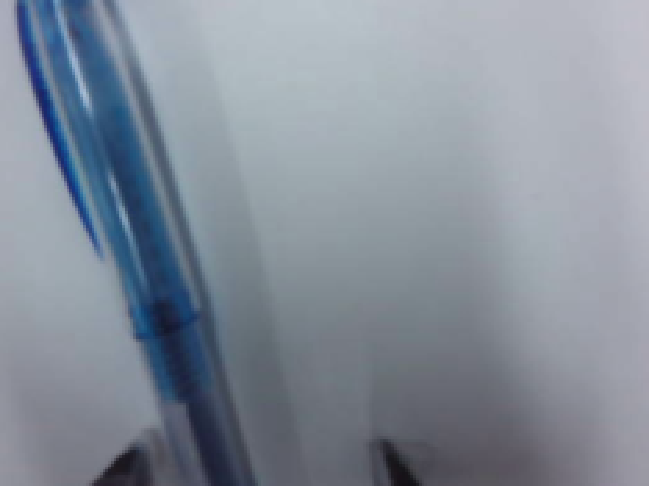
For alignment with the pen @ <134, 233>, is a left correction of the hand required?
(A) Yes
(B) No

(A) Yes

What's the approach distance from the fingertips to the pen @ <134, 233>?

1.6 centimeters

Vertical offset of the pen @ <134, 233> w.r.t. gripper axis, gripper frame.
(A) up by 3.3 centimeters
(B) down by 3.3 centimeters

(A) up by 3.3 centimeters

